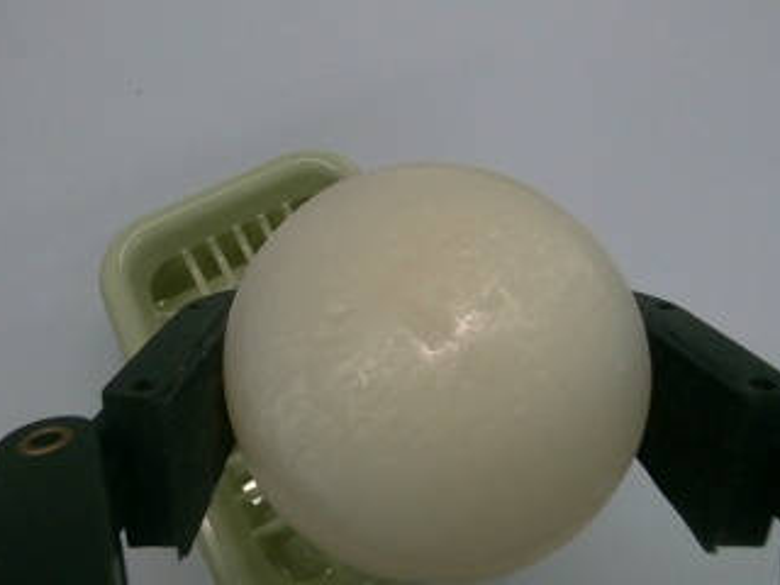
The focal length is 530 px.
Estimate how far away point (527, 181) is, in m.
0.20
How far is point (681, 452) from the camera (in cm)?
7.8
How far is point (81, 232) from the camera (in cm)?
19.3
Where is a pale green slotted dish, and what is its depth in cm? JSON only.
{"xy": [179, 254], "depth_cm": 16.6}
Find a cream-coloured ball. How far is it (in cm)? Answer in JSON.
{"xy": [437, 374], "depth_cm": 6.7}
